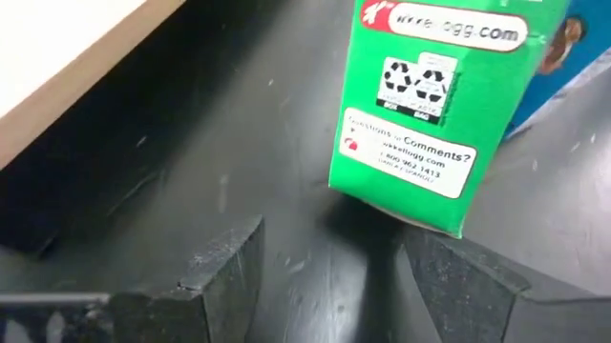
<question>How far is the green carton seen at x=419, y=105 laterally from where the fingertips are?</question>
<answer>19 mm right</answer>
